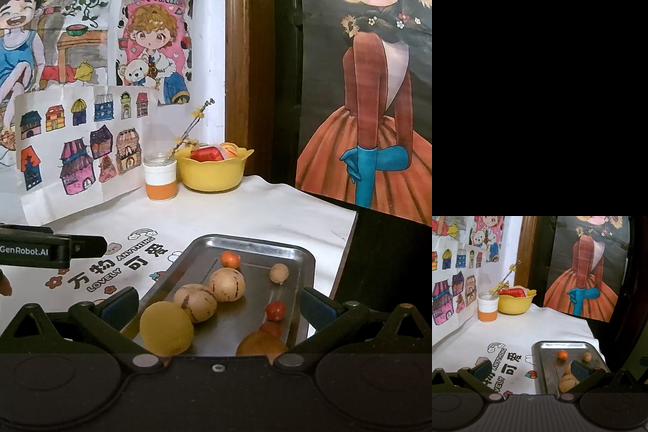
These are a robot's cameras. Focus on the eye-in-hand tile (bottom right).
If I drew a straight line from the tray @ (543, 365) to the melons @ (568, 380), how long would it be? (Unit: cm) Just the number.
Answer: 9.4
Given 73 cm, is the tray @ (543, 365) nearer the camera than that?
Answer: yep
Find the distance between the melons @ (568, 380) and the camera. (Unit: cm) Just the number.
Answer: 22.1
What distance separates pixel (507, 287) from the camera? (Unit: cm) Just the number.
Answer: 49.0
